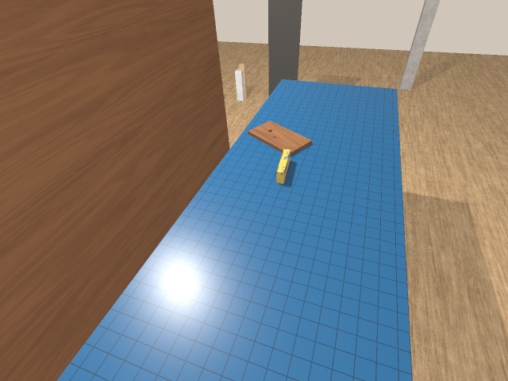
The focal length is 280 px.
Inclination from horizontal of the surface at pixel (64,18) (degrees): 90
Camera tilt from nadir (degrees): 49
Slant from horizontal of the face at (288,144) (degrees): 0
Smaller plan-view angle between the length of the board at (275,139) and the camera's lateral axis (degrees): 48
